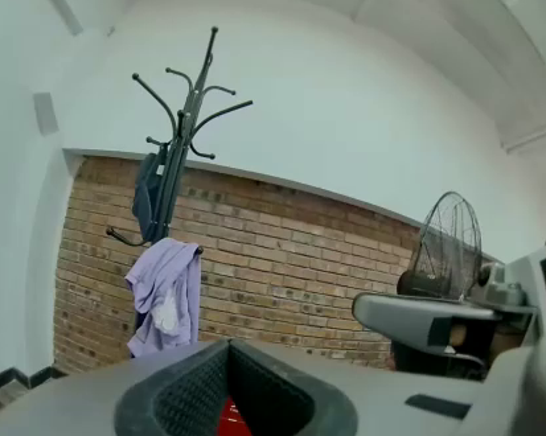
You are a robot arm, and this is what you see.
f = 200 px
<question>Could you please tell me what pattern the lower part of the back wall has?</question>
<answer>Rows of brown bricks</answer>
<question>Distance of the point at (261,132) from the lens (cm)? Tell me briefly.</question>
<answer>Maybe 91 centimetres.</answer>
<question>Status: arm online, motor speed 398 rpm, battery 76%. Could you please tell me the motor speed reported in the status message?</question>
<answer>398 rpm</answer>
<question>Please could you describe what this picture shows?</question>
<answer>A tilted view of a room with a coat stand holding a lilac garment, a wire-caged fan and some grey equipment, with a dark gripper at the bottom edge.</answer>
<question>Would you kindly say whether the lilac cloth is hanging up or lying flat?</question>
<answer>Hanging up</answer>
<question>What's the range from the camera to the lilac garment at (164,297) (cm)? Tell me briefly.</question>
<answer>About 38 centimetres.</answer>
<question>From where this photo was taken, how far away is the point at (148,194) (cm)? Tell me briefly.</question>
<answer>Approximately 48 centimetres.</answer>
